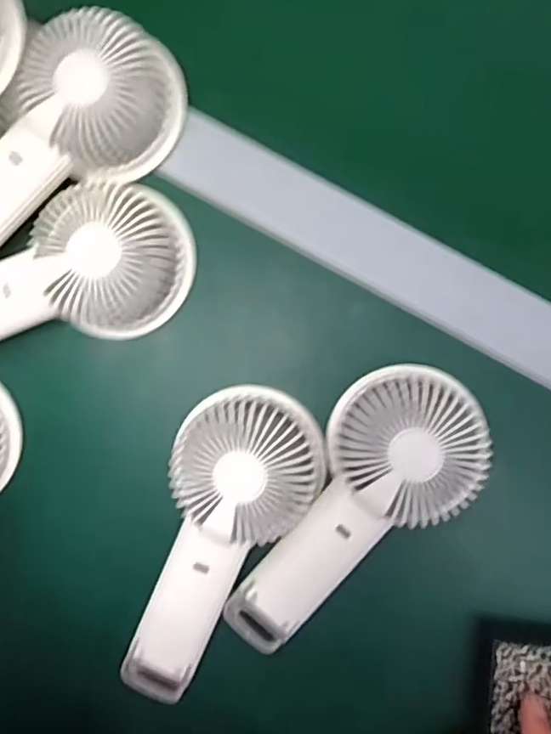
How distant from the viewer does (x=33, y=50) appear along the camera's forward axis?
30.8cm

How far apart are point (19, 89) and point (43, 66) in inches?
0.72

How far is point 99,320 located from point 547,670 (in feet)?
1.043

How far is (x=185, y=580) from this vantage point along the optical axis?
0.316m

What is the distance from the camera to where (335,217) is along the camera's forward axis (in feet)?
1.086

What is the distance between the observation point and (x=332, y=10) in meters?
0.470

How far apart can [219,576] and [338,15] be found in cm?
44.1

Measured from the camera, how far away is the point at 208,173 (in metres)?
0.344

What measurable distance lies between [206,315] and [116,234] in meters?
0.074

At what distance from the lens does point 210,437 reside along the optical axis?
30.8 centimetres

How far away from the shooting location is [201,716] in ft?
1.156

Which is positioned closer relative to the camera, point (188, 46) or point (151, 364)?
point (151, 364)

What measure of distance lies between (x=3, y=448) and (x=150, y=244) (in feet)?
0.506

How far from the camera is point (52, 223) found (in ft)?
1.024

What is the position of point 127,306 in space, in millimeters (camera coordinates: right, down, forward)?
(-81, -33, 314)

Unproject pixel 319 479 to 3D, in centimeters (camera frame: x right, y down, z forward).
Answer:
(2.6, 6.6, 33.5)

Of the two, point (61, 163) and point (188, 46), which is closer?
point (61, 163)

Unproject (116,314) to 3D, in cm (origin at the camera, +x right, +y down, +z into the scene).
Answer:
(-8.8, -2.9, 31.7)

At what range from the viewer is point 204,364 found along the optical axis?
0.363 meters

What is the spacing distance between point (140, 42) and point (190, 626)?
0.322m

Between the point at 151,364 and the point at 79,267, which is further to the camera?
the point at 151,364
